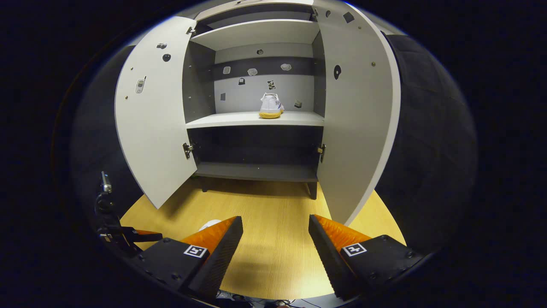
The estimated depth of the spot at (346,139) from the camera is twenty-three centimetres.
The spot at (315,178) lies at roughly forty-four centimetres from the camera.
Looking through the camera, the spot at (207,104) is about fifty-four centimetres away.
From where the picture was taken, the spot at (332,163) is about thirty-one centimetres away.
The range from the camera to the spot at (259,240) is thirty-four centimetres.
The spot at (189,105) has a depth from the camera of forty-one centimetres.
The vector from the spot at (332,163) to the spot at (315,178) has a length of fourteen centimetres.
